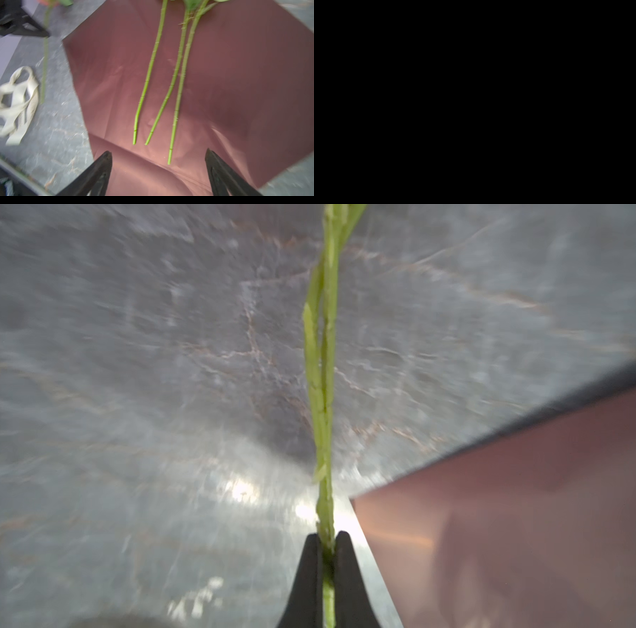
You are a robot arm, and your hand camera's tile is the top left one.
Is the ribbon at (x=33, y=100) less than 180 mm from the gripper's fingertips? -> No.
